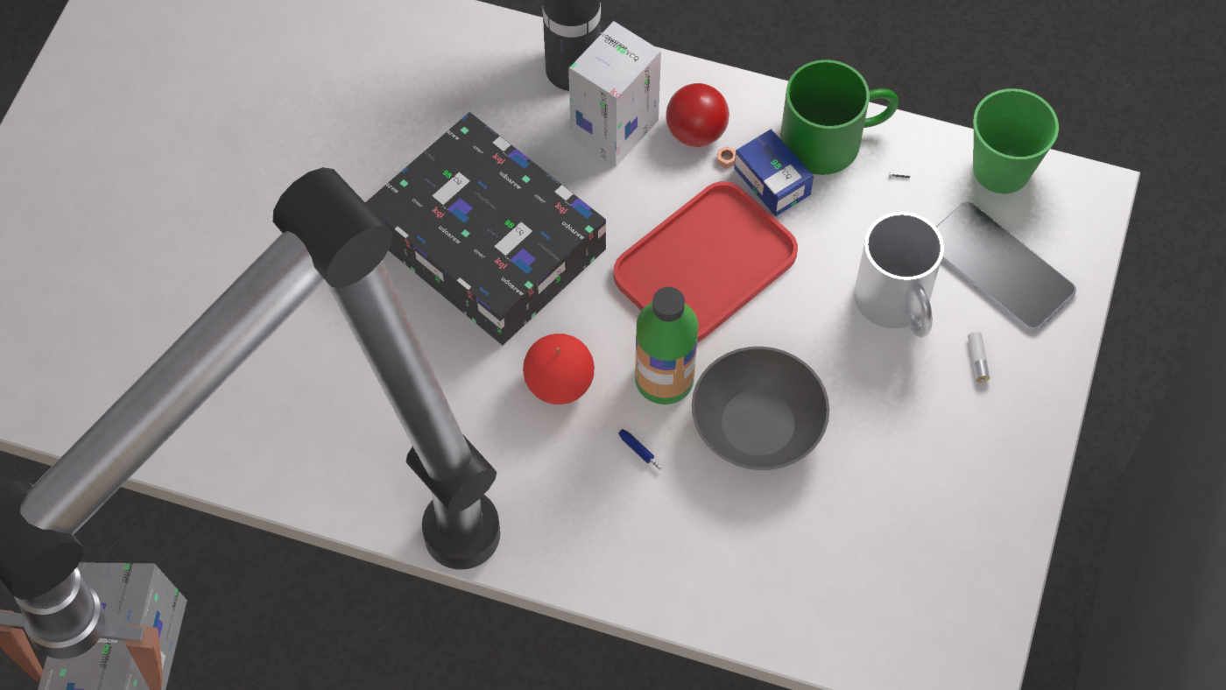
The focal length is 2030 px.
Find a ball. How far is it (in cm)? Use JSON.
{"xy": [697, 115], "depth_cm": 210.0}
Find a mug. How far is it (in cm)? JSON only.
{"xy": [829, 115], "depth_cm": 216.9}
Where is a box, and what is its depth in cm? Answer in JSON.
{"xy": [488, 227], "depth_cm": 203.5}
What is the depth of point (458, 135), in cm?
208.7
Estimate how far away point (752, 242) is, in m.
2.096
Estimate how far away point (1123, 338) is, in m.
2.839
